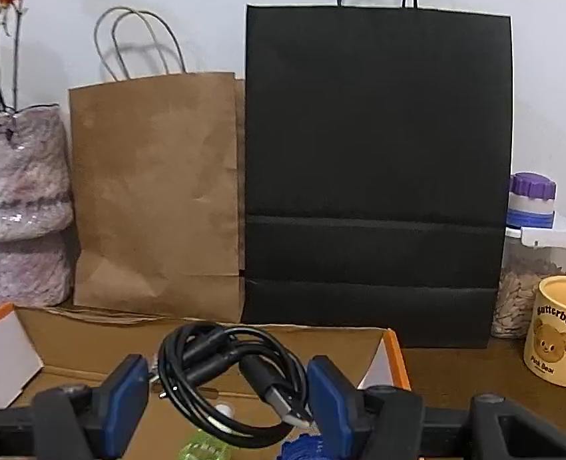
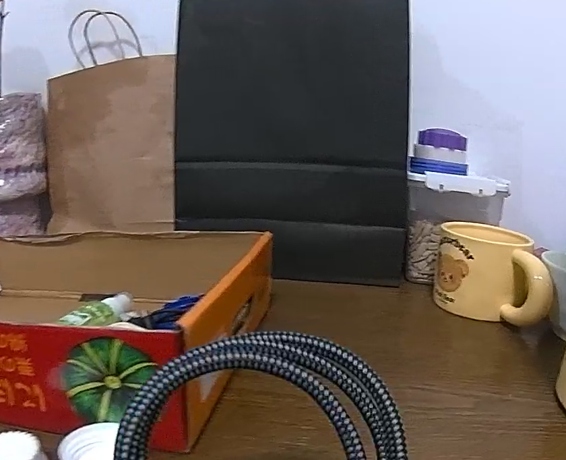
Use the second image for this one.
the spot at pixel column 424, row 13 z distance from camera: 57.9 cm
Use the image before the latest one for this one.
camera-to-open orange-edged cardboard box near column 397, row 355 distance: 32.2 cm
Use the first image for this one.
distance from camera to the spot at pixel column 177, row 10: 52.4 cm
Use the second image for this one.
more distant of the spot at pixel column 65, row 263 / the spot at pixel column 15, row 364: the spot at pixel column 65, row 263
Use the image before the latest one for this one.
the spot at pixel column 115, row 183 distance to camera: 52.7 cm
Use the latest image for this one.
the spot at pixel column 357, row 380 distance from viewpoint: 13.7 cm
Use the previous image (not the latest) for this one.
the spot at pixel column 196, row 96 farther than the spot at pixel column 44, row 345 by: 10.0 cm
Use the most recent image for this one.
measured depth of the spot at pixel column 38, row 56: 66.7 cm
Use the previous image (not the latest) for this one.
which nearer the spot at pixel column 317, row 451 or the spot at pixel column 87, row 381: the spot at pixel column 317, row 451
